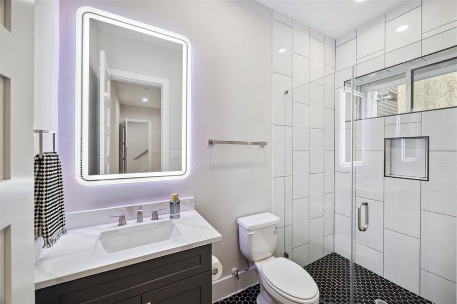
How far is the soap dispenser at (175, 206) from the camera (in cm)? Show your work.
Opposite edges: (174, 193), (174, 219)
Physical size ≈ 18.0 cm
Size in pixels = 219 - 193 = 26 px
Focal length ≈ 190 px
Depth = focal length * physical size / size in pixels = 190 * 18.0 / 26 = 131.5 cm
